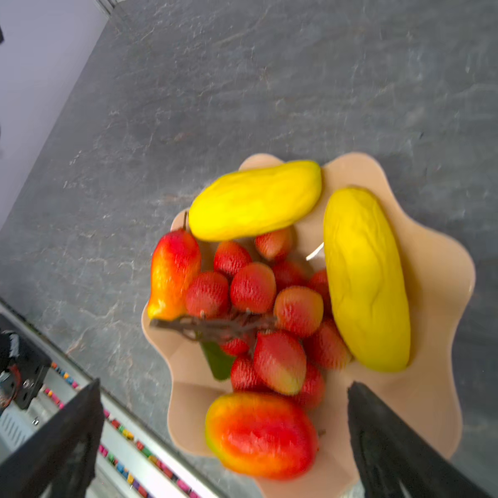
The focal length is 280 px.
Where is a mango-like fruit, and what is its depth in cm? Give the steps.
Location: (259, 433)
Endpoints: (205, 430), (318, 441)
Apparent span = √((318 − 205)² + (441 − 430)²) = 114 px
True span ≈ 7.5 cm
Distance from the camera = focal length × true span ÷ apparent span = 280 × 7.5 ÷ 114 = 18.4 cm
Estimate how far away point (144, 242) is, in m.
0.397
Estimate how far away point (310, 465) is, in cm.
17.2
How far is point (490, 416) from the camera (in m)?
0.192
